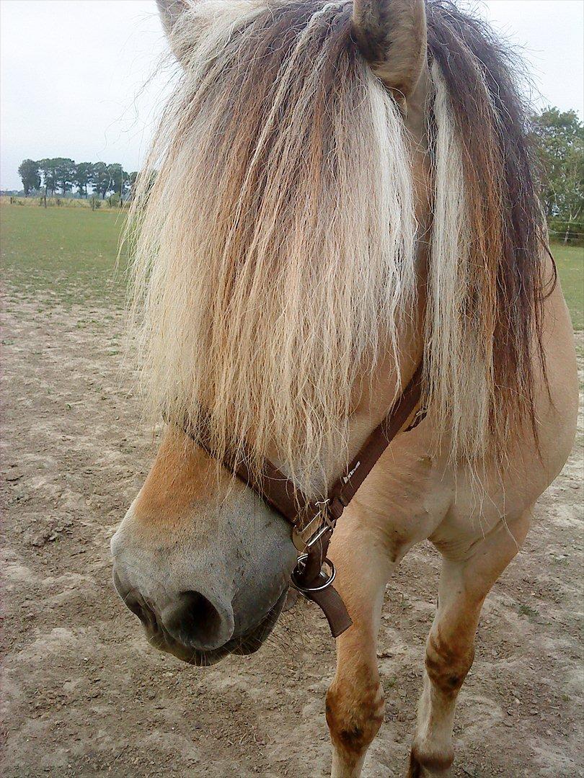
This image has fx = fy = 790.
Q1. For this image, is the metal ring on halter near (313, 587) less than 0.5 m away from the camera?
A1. No

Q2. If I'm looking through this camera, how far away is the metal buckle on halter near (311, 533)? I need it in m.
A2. 0.707

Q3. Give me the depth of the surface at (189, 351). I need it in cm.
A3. 63.9

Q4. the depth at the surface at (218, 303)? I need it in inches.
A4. 24.8

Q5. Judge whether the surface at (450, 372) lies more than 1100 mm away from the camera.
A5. No

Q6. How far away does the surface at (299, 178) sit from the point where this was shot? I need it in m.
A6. 0.645

